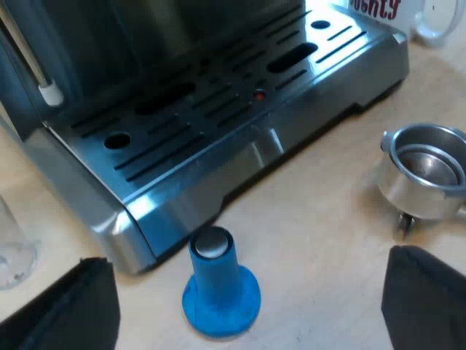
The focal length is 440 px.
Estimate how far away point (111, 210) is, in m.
0.282
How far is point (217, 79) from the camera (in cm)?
37.0
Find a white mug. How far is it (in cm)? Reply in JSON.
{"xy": [403, 14], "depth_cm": 45.9}
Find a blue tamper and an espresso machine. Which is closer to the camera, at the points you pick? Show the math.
Blue tamper: at (222, 293), depth ≈ 25.9 cm
Espresso machine: at (151, 107), depth ≈ 35.8 cm
Comparison: 25.9 < 35.8
Answer: blue tamper
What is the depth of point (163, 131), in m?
0.329
